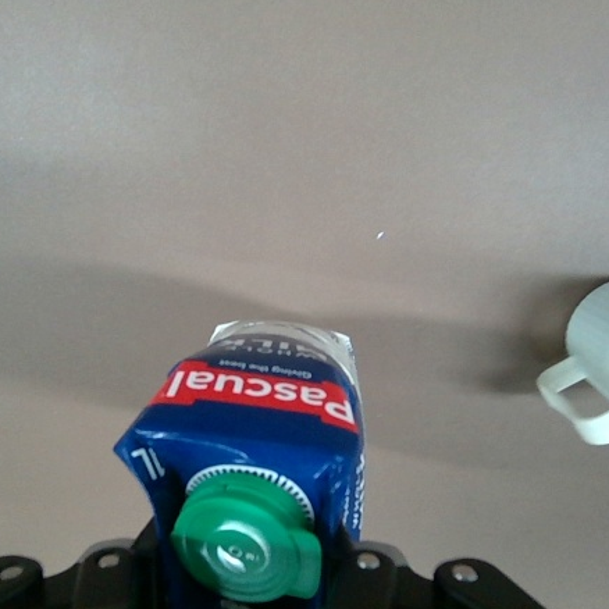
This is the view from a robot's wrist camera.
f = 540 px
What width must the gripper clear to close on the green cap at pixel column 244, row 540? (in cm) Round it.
3 cm, roughly.
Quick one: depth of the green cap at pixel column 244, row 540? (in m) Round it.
Approximately 0.12 m.
